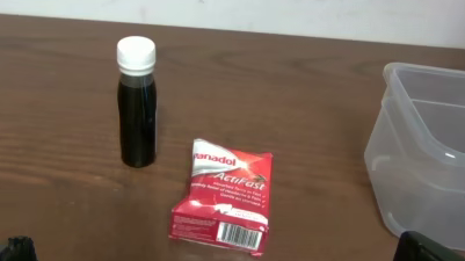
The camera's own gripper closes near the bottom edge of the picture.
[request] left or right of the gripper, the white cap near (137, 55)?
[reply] left
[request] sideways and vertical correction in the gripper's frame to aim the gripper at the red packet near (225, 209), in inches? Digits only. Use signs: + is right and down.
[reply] [+0.6, +4.0]
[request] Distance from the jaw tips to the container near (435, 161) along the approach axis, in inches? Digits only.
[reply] 5.4
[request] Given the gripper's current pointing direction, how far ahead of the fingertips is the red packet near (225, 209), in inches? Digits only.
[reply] 5.6
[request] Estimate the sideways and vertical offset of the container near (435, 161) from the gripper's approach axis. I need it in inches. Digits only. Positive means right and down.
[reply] [+5.9, +2.3]
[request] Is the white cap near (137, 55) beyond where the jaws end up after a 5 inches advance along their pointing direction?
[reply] yes
